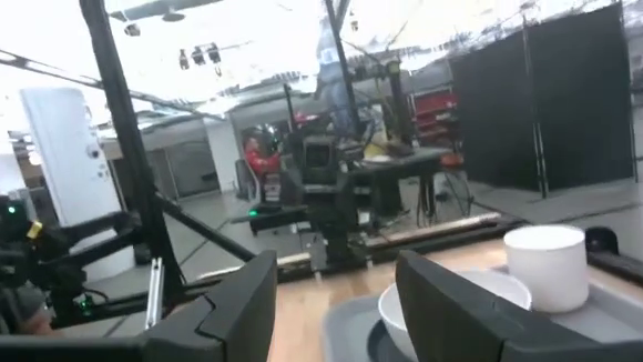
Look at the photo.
(1) Please give the horizontal and the vertical move that line up the jaws with the cup at x=551, y=267.
Solution: Right by 28.4 cm, then down by 16.6 cm
(2) Determine the axial distance between the fingertips and the cup at x=551, y=267.
Solution: 27.4 cm
